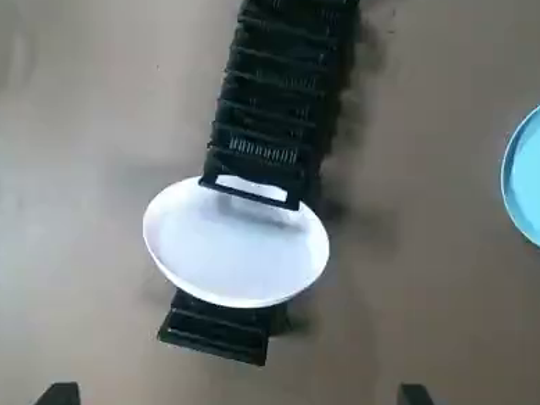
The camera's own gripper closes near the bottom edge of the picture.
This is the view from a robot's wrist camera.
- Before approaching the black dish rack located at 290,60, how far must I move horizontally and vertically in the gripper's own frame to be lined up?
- 2.6 centimeters to the right, 15.2 centimeters up
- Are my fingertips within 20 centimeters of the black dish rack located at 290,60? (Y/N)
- N
